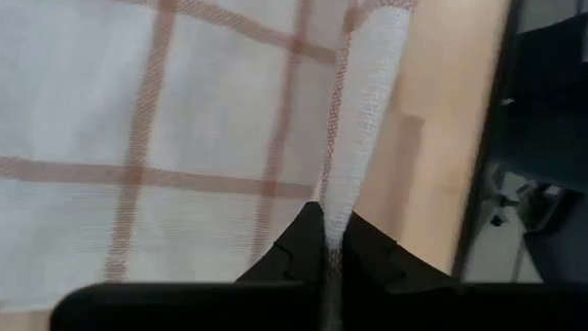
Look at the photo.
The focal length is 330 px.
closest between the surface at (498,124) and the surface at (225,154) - The surface at (225,154).
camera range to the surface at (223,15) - 13cm.
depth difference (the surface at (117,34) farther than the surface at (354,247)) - 4cm.
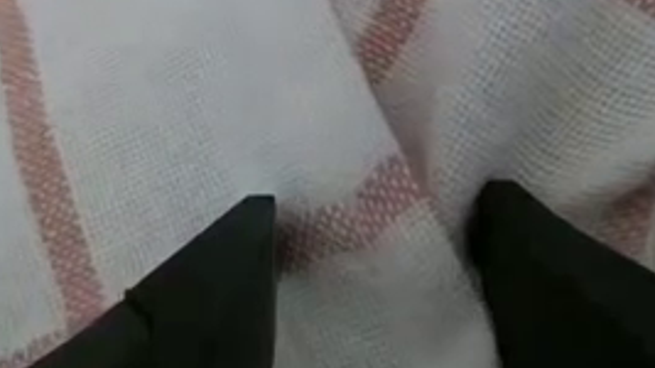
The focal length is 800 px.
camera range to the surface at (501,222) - 10cm.
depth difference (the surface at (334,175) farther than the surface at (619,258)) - 2cm.
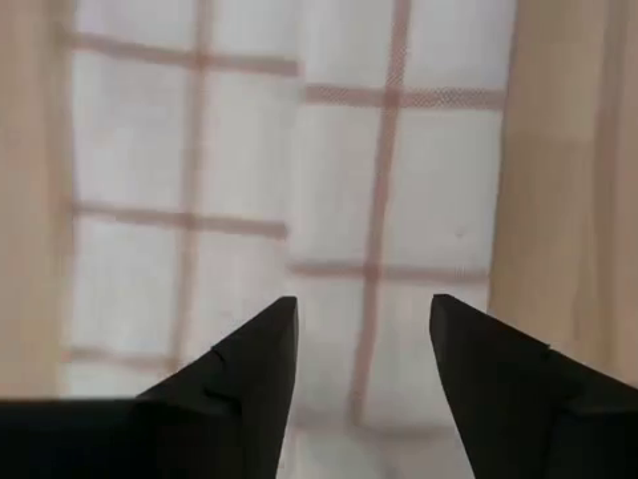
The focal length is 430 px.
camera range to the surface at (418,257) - 16cm.
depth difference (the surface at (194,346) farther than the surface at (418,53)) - 3cm.
